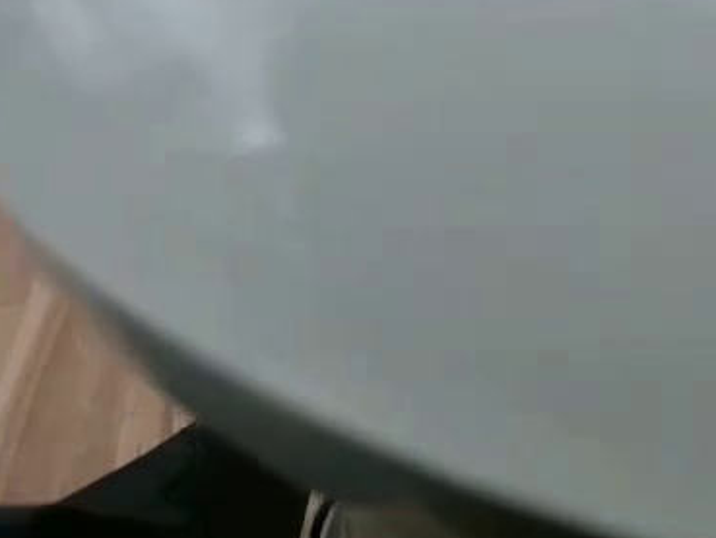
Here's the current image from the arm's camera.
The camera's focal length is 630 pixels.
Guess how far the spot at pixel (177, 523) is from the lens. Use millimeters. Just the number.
53

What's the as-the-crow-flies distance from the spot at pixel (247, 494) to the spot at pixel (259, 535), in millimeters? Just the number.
8

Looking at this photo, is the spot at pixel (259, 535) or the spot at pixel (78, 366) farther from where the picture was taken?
spot at pixel (78, 366)

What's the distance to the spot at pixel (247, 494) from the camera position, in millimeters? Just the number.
68

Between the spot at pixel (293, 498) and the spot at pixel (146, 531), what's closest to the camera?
spot at pixel (146, 531)

